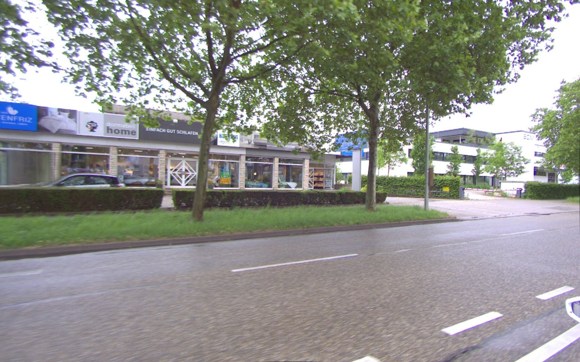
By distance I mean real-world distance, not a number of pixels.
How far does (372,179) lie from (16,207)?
14.3 m

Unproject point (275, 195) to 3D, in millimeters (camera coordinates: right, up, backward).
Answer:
(-917, -622, -16163)

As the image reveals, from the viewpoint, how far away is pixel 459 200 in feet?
73.7

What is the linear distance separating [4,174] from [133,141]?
832 centimetres

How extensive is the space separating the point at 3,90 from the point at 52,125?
21.1ft

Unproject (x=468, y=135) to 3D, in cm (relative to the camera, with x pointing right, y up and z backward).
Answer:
(3128, 813, -5279)

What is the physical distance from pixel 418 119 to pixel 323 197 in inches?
260

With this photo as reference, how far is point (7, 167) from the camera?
64.0 ft

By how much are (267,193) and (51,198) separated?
9.09 meters

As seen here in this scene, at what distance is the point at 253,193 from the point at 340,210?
492 centimetres

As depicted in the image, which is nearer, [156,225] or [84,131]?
[156,225]

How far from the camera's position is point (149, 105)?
12643mm

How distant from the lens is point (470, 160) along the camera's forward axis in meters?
52.0

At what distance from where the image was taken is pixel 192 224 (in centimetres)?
878

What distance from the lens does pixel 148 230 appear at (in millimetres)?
8063

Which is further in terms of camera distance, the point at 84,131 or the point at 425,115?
the point at 84,131

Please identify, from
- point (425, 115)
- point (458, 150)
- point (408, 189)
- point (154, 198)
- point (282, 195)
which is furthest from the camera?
point (458, 150)

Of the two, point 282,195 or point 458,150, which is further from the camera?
point 458,150

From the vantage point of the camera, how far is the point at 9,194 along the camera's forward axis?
1091 centimetres

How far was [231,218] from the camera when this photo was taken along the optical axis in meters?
10.1

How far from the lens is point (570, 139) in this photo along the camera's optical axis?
26936 millimetres

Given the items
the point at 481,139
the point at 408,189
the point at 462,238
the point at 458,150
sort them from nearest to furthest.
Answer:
the point at 462,238, the point at 408,189, the point at 458,150, the point at 481,139

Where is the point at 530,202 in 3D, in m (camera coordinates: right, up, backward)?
(18.23, -1.42, -22.81)
